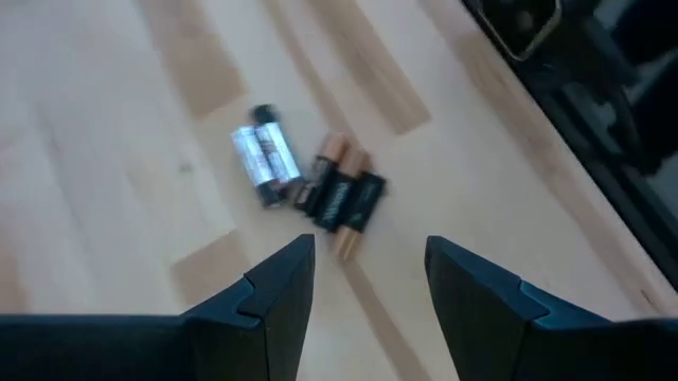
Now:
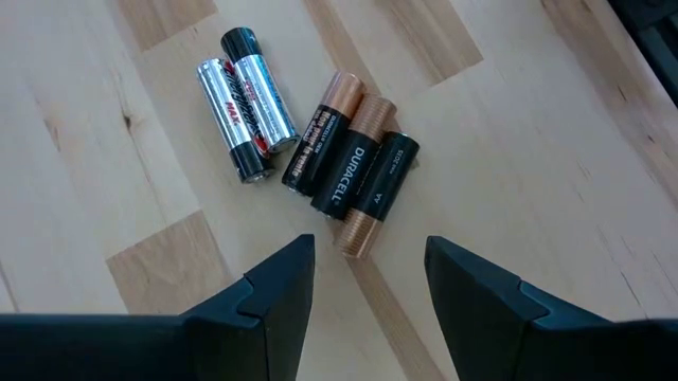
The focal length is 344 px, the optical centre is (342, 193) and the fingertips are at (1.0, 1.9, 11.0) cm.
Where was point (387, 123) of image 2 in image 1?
[363, 165]
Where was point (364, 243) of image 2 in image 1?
[348, 249]
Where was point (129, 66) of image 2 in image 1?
[187, 131]
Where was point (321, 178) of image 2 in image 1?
[319, 204]
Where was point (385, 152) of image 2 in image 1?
[362, 186]
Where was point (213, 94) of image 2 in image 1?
[244, 149]
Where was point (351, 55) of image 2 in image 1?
[339, 119]
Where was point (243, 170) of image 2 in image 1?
[264, 201]
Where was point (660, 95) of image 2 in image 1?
[556, 139]
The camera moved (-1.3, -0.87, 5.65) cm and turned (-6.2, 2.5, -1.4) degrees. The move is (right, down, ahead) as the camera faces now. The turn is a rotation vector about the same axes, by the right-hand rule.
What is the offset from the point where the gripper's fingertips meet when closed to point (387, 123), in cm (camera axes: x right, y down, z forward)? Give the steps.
Same point in image 1: (363, 165)
Lens distortion: small
Without the rotation = (363, 165) rotated by (6.2, -2.5, 1.4) degrees = (349, 127)
Disparity in x = 349 - 387 = -38 px
Pixels from centre = 349 - 342 = 7 px
Depth = (focal length * move right - pixels from centre * move ahead) / disparity = (344 * (-1.3) - 7 * 5.65) / (-38) = (-447.2 - 39.55) / (-38) = -486.75 / (-38) = 12.8 cm
Right of the camera = (x - centre x) * depth / focal length = (387 - 342) * 12.8 / 344 = 1.7 cm
Down from the camera = (y - centre y) * depth / focal length = (123 - 193) * 12.8 / 344 = -2.6 cm
From the fingertips = (right, down, depth) - fingertips = (1.7, -2.6, 12.8) - (1.0, 1.9, 11.0) = (0.7, -4.5, 1.8) cm
Is that point where the fingertips would close? no
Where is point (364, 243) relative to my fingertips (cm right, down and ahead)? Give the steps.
Same point in image 1: (348, 249)
Lens distortion: small
Without the rotation = (348, 249) rotated by (6.2, -2.5, 1.4) degrees = (332, 211)
Disparity in x = 332 - 364 = -32 px
Pixels from centre = 332 - 342 = -10 px
Depth = (focal length * move right - pixels from centre * move ahead) / disparity = (344 * (-1.3) - (-10) * 5.65) / (-32) = (-447.2 - (-56.5)) / (-32) = -390.7 / (-32) = 12.2 cm
Right of the camera = (x - centre x) * depth / focal length = (364 - 342) * 12.2 / 344 = 0.8 cm
Down from the camera = (y - centre y) * depth / focal length = (243 - 193) * 12.2 / 344 = 1.8 cm
From the fingertips = (right, down, depth) - fingertips = (0.8, 1.8, 12.2) - (1.0, 1.9, 11.0) = (-0.2, -0.1, 1.2) cm
Is that point where the fingertips would close? maybe
